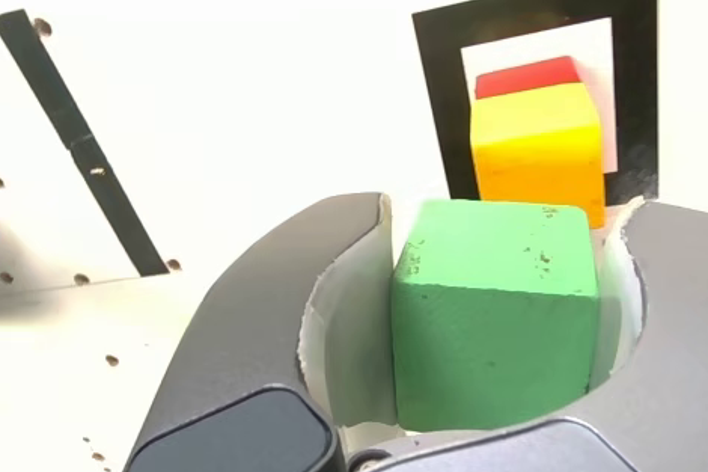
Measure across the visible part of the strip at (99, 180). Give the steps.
Physical size: about 14.8 cm
Edge pixels: (7, 13), (152, 274)
Size in the image = sqrt((152 - 7)^2 + (274 - 13)^2) = 299 px
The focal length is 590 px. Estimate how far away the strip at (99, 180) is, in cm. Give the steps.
Distance = focal length * physical size / size in the image = 590 * 14.8 / 299 = 29.2 cm
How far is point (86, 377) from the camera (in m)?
0.41
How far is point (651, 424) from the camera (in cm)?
6.0
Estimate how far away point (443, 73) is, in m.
0.26
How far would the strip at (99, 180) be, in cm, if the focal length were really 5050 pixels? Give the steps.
Distance = focal length * physical size / size in the image = 5050 * 14.8 / 299 = 250.0 cm
